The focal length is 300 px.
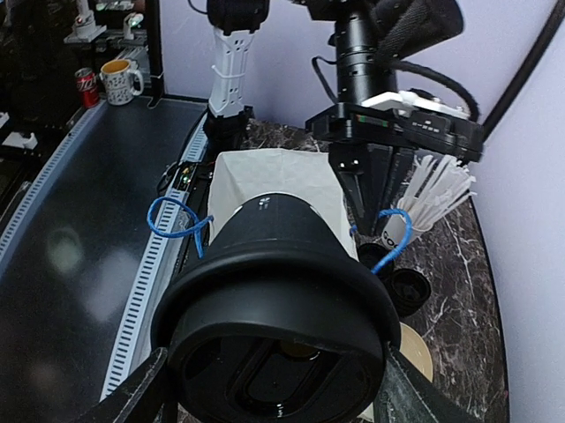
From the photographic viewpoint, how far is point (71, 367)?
15.56 inches

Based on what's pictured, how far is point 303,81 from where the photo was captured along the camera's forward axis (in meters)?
0.779

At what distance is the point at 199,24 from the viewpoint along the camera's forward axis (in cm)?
66.4

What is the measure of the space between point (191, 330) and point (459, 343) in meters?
0.675

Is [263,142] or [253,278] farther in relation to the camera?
[263,142]

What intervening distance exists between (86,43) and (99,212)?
92.1cm

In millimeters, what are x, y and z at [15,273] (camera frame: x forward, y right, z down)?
(460, -539, 128)

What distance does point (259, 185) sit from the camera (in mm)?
386

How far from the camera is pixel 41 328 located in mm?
418

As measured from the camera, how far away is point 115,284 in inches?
19.71

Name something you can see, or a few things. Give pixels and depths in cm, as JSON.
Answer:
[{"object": "black lid", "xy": [278, 352], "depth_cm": 8.0}]

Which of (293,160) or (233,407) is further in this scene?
(293,160)

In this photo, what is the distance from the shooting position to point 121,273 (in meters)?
0.515

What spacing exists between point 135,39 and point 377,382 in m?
1.323

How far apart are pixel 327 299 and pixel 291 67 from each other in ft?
2.569

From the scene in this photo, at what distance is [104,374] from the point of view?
0.405 metres

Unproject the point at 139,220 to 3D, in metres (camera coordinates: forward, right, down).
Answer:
(0.586, -0.281, 0.018)
